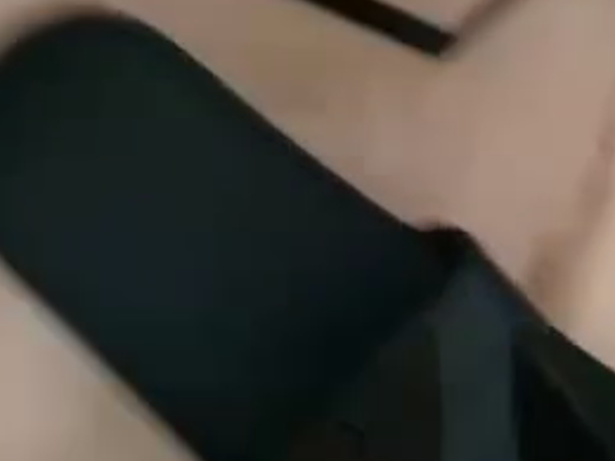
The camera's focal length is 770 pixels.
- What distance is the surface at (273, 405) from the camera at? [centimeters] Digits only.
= 21.9
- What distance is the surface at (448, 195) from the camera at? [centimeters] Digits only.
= 26.9
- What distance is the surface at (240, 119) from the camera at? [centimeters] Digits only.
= 22.6
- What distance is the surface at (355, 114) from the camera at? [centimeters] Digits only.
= 26.4
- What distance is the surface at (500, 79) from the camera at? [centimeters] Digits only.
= 27.2
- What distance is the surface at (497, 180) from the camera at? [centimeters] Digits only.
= 27.2
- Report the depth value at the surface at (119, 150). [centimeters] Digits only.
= 22.3
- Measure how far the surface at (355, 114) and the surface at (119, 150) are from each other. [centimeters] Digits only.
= 8.2
